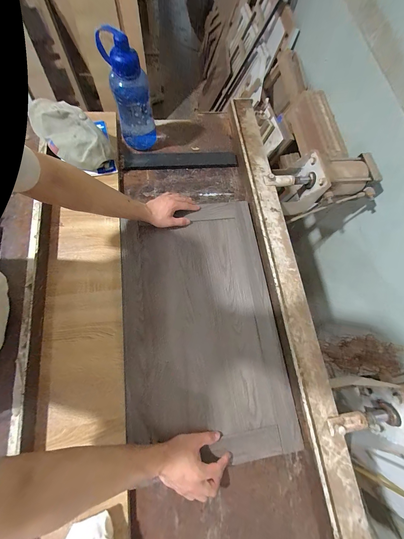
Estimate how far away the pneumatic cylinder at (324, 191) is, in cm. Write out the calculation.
Opposite edges: (280, 198), (378, 168)
Physical size: about 35.4 cm
Apparent size = sqrt((378 - 280)^2 + (198 - 168)^2) = 102 px
Focal length: about 210 px
Distance from the camera = focal length * physical size / apparent size = 210 * 35.4 / 102 = 72.9 cm
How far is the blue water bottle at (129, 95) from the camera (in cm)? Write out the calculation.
Opposite edges: (111, 25), (147, 150)
Physical size: about 35.2 cm
Apparent size = sqrt((147 - 111)^2 + (150 - 25)^2) = 130 px
Distance from the camera = focal length * physical size / apparent size = 210 * 35.2 / 130 = 56.9 cm
